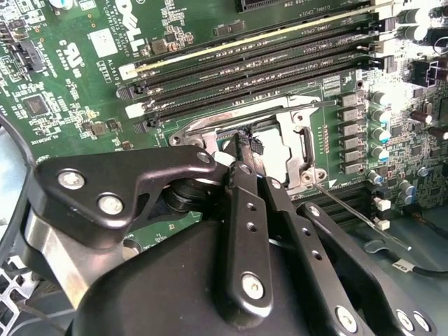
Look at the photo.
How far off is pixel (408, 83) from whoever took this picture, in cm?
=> Close to 18.4 centimeters.
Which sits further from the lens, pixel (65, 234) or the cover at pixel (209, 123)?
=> The cover at pixel (209, 123) sits farther back.
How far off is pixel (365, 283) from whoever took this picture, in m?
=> Estimated at 0.093 meters.
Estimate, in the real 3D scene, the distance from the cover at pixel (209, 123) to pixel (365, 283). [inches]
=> My estimate is 4.9 inches.
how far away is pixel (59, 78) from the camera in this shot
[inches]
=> Maybe 6.3 inches.
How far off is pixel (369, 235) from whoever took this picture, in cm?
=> Roughly 22.9 centimeters.
